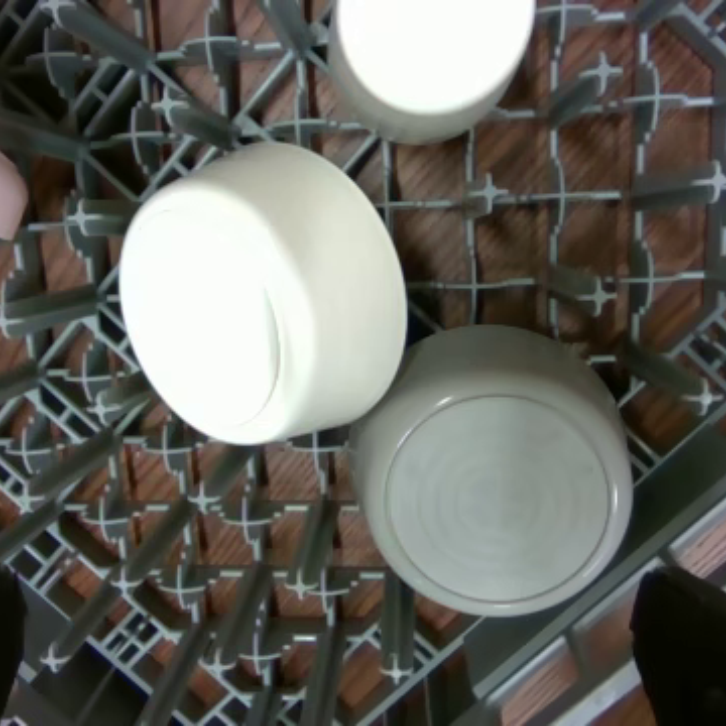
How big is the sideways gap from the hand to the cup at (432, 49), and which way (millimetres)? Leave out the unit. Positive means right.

30

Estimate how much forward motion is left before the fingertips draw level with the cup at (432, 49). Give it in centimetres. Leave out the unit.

14.3

